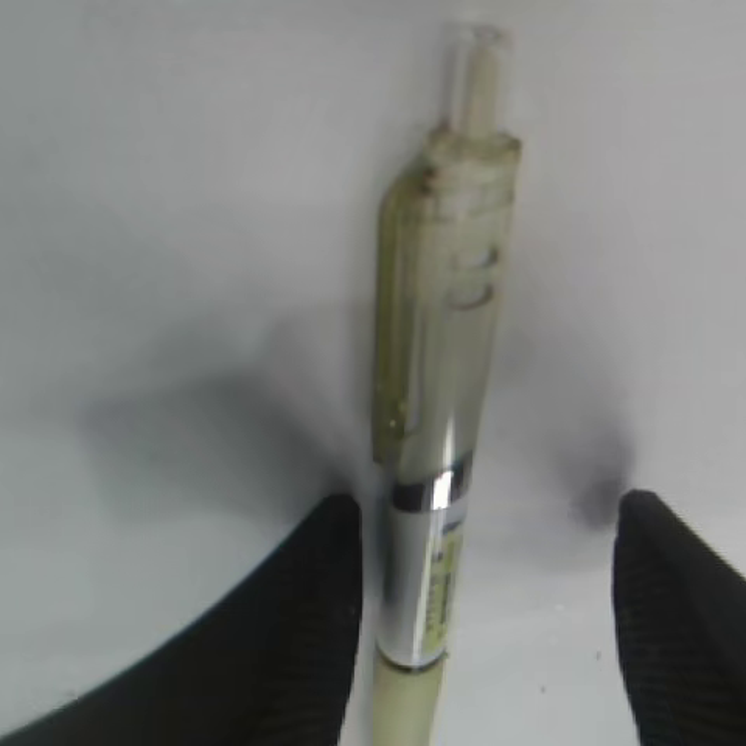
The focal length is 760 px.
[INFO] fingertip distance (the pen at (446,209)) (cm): 5.8
